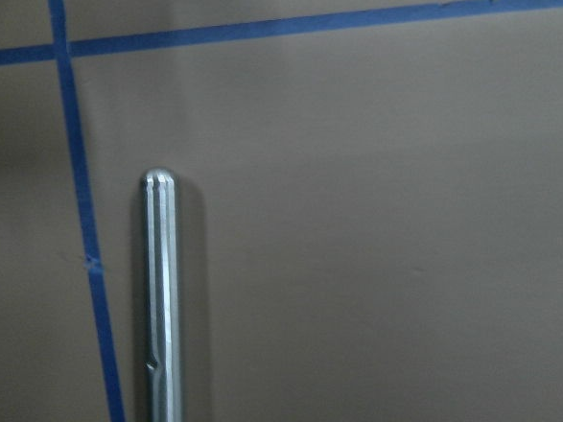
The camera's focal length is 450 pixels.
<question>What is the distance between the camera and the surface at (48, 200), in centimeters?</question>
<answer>Approx. 24.3 cm.</answer>
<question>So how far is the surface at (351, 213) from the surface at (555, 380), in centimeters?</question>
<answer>Approx. 14.8 cm.</answer>
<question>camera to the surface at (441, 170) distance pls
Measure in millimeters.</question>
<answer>Approx. 242 mm.</answer>
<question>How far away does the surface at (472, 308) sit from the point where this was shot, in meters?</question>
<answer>Approx. 0.246 m.</answer>
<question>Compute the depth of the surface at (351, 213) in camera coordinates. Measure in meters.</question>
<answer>Approx. 0.243 m.</answer>
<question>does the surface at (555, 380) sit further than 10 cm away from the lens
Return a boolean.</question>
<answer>True</answer>
